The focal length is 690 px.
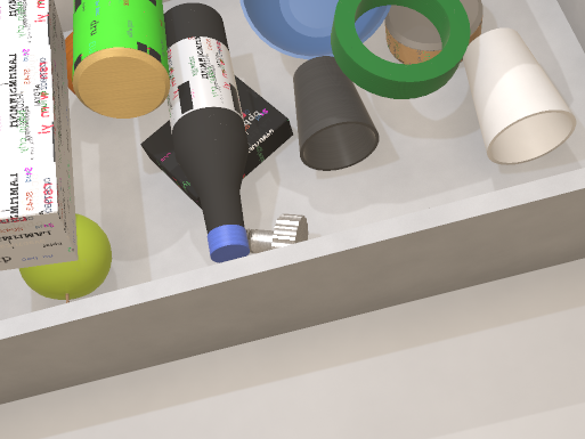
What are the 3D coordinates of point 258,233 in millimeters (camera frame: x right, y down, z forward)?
(-27, 11, 544)

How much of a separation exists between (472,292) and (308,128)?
18.1 centimetres

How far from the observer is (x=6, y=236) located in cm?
47.0

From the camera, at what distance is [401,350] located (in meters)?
0.517

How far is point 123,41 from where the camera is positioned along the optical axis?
0.512m

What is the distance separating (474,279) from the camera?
520 millimetres

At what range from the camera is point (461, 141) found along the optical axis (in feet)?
1.927

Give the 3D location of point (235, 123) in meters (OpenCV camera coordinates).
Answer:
(-0.045, -0.076, 0.548)

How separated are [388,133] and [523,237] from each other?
0.176m

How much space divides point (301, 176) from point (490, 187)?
0.158 meters

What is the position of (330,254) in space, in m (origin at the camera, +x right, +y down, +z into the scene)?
(0.024, 0.022, 0.433)

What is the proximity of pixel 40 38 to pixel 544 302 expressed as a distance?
0.433 metres

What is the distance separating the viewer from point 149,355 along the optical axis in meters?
0.523

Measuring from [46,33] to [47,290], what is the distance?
0.656ft

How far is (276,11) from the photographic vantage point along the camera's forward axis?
0.631 m

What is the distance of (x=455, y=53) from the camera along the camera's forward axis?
0.539 m

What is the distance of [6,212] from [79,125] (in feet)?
0.771

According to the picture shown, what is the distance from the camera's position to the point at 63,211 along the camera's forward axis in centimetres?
48.0
